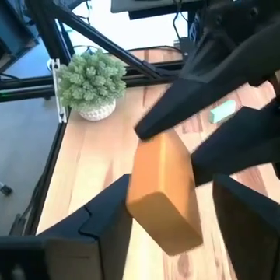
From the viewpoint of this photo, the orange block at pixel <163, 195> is 0.079 m away.
